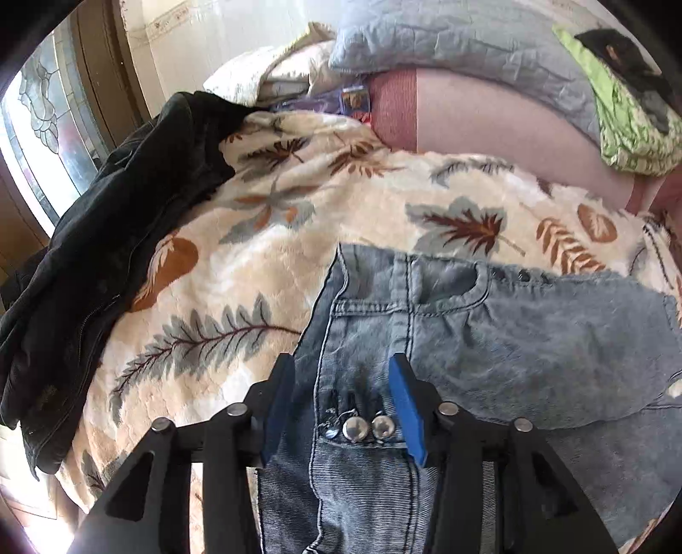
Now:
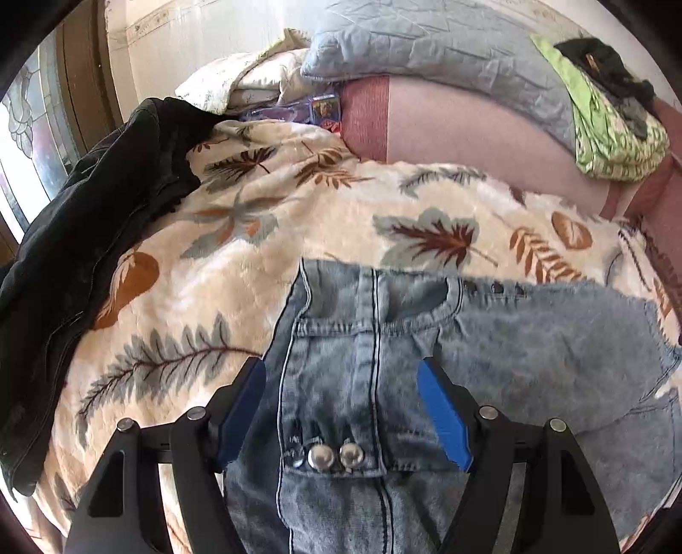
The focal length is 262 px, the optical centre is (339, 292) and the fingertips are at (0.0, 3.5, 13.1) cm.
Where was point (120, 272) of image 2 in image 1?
[159, 256]
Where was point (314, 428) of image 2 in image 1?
[350, 398]
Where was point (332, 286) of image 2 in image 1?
[368, 269]
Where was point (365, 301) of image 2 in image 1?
[399, 284]
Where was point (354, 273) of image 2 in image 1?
[389, 258]
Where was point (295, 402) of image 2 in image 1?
[333, 374]
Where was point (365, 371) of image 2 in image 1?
[399, 347]
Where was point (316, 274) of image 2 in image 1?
[352, 258]
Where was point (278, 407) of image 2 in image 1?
[316, 380]
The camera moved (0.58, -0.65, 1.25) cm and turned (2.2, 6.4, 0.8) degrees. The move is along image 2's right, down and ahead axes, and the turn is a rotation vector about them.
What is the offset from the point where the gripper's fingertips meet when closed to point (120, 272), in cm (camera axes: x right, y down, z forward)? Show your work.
Same point in image 1: (159, 256)
Lens distortion: too large to triangulate
Depth by eye ≈ 21.7 cm
Right of the camera ≈ -24.6 cm
Down from the camera ≈ -2.3 cm
Offset = (right, down, depth) − fingertips = (-24.6, -2.3, 21.7) − (0.0, 3.5, 13.1) = (-24.6, -5.8, 8.6) cm
Between the fingers? no
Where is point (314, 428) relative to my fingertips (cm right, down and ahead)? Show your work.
Same point in image 1: (350, 398)
Lens distortion: too large to triangulate
Depth by eye ≈ 14.2 cm
Right of the camera ≈ -1.5 cm
Down from the camera ≈ 8.1 cm
Offset = (right, down, depth) − fingertips = (-1.5, 8.1, 14.2) − (0.0, 3.5, 13.1) = (-1.5, 4.6, 1.1) cm
Between the fingers? no
